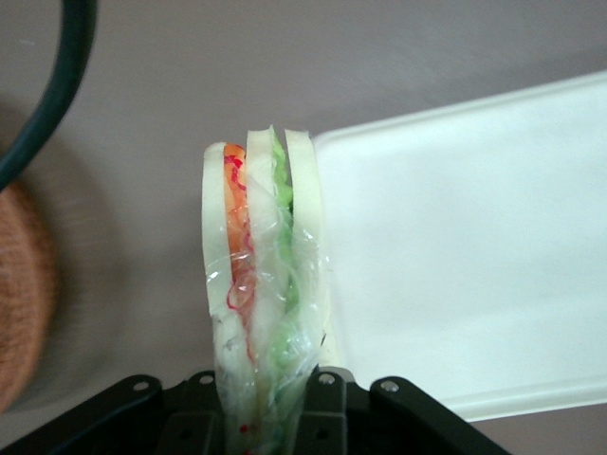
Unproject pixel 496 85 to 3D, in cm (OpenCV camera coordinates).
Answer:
(14.4, -11.1, 27.6)

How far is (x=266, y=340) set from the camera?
0.387 feet

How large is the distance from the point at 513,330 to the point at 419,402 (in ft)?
0.834

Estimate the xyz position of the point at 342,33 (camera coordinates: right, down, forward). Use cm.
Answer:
(2.8, -15.0, 27.6)

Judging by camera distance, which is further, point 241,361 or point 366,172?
point 366,172

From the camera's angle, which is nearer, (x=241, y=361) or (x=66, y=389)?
(x=241, y=361)

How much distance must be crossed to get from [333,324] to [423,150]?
162mm

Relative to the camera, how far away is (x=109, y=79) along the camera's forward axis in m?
0.292

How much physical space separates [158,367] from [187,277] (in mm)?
93

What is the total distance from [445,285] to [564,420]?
16.9 cm

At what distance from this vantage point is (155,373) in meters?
0.339

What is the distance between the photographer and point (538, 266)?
299mm

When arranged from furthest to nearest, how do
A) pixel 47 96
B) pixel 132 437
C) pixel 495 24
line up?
pixel 47 96
pixel 495 24
pixel 132 437

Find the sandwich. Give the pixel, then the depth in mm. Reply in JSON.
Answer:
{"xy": [261, 284], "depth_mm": 124}

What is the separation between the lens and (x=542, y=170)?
284 millimetres

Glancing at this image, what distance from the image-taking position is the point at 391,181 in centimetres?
29.2

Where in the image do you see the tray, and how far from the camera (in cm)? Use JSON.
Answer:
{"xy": [473, 256], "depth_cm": 30.0}

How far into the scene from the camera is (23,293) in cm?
26.6

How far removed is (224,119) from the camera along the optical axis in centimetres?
29.3
